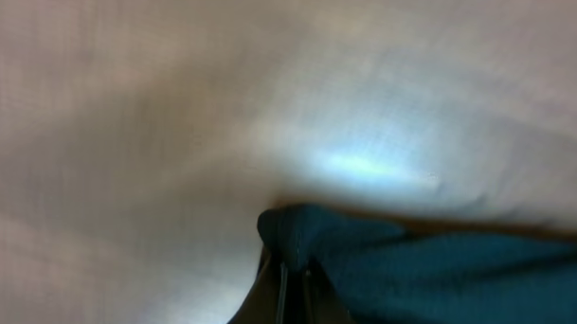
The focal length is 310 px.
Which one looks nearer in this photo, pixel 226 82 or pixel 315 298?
pixel 315 298

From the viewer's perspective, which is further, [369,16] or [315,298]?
[369,16]

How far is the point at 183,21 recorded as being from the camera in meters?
0.21

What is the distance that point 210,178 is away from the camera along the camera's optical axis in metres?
0.21

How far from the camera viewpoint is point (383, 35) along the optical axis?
0.22m

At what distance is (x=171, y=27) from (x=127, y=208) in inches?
5.04

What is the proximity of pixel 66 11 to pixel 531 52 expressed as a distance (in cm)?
34.1

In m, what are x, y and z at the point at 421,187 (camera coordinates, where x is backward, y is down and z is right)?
(-0.227, 0.019, 0.099)

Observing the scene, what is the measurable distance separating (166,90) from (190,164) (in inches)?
2.10

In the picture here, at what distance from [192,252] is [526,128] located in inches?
10.55

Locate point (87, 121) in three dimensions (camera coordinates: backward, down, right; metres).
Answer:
(-0.208, -0.027, -0.135)

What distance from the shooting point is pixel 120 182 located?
0.21 m

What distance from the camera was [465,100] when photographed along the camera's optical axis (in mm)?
229

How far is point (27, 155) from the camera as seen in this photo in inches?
8.09

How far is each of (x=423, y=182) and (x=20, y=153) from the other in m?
0.28

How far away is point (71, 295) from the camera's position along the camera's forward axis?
8.19 inches

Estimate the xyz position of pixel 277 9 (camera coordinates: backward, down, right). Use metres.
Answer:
(-0.218, -0.109, -0.008)

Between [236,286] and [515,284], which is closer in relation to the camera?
[236,286]

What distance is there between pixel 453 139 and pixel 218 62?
7.17 inches

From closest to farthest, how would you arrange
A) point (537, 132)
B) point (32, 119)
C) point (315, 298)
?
point (315, 298)
point (32, 119)
point (537, 132)

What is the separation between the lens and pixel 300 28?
21.9 cm

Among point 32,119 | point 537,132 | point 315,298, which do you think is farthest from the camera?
point 537,132

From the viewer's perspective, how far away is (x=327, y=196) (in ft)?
0.73
